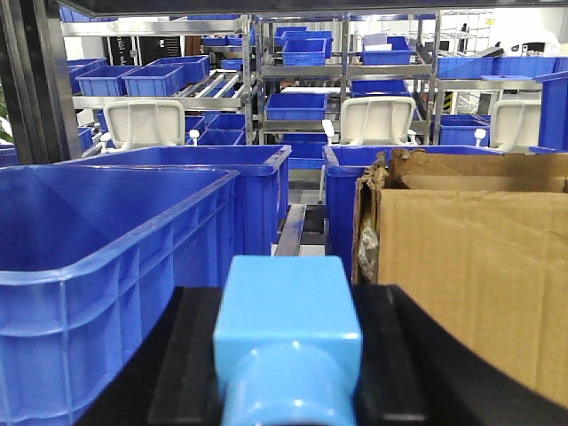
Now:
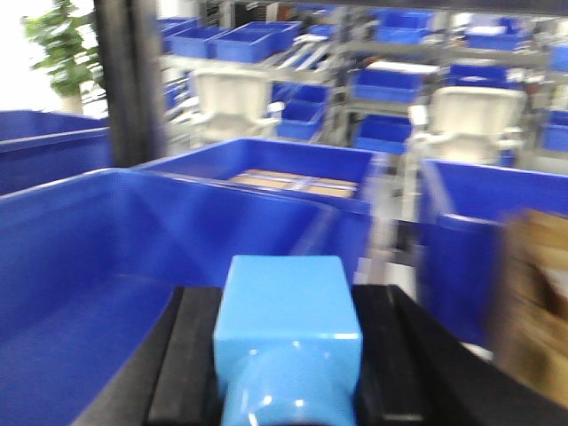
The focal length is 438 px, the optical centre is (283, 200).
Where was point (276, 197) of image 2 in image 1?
[185, 170]
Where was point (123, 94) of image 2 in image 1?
[29, 113]
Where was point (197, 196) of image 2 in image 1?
[112, 181]
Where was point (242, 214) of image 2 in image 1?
[156, 190]
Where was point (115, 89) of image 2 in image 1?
[20, 108]
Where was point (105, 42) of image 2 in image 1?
[5, 60]
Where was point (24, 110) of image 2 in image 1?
out of view
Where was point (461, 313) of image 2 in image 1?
hidden
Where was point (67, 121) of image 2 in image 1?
out of view
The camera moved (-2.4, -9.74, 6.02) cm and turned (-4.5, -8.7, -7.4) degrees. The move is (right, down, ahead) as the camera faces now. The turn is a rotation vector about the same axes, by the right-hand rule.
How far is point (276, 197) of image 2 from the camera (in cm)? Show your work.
In image 1: (185, 170)
Lens distortion: small
Without the rotation = (185, 170) rotated by (4.5, 8.7, 7.4) degrees = (259, 128)
Shift in y = 128 − 197 = -69 px
Pixels from centre = 128 − 200 = -72 px
Depth = (focal length × move down − pixels from centre × move ahead) ÷ shift = (438 × (-9.74) − (-72) × 6.02) ÷ (-69) = (-4266.12 − (-433.44)) ÷ (-69) = -3832.68 ÷ (-69) = 55.5 cm
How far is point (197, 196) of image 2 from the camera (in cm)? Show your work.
In image 1: (112, 181)
Lens distortion: small
Without the rotation = (112, 181) rotated by (4.5, 8.7, 7.4) degrees = (190, 131)
Shift in y = 131 − 196 = -65 px
Pixels from centre = 131 − 200 = -69 px
Depth = (focal length × move down − pixels from centre × move ahead) ÷ shift = (438 × (-9.74) − (-69) × 6.02) ÷ (-65) = (-4266.12 − (-415.38)) ÷ (-65) = -3850.74 ÷ (-65) = 59.2 cm
